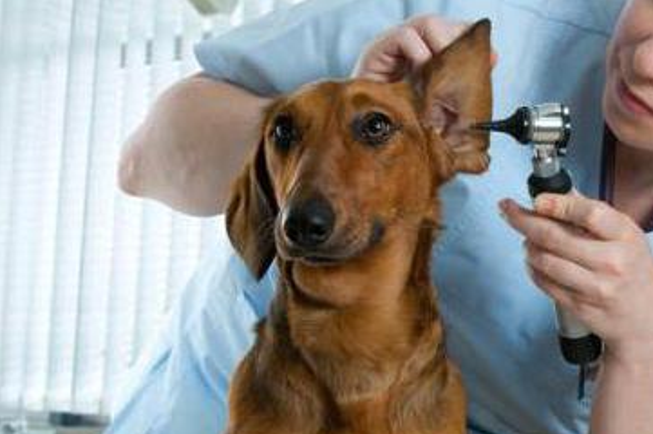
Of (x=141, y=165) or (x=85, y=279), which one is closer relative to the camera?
(x=141, y=165)

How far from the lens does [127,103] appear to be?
386cm

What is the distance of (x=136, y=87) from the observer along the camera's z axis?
3853 millimetres

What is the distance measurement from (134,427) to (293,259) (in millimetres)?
505

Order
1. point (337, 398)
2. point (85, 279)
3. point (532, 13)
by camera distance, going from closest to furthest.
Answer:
point (337, 398) → point (532, 13) → point (85, 279)

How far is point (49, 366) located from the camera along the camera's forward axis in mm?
3802

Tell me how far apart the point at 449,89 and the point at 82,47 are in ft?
11.2

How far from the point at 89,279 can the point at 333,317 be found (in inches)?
126

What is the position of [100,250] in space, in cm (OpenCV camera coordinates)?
(-76, 11, 378)

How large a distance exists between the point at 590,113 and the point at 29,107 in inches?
133

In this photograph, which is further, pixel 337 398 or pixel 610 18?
pixel 610 18

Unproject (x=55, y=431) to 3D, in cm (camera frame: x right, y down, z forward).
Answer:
(-89, 71, 367)

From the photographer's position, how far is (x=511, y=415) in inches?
35.7

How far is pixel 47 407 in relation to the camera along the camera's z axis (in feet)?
12.4

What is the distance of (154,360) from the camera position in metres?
1.17

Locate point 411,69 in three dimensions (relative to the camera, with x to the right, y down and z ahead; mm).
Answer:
(59, -101, 770)

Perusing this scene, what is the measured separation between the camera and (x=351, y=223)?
2.07 ft

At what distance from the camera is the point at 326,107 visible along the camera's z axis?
27.4 inches

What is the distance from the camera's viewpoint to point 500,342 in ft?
2.90

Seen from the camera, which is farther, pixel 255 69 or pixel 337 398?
pixel 255 69

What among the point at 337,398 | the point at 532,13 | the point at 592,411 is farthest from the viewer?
the point at 532,13

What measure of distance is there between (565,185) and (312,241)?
20 centimetres

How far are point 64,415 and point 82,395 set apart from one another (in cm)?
9
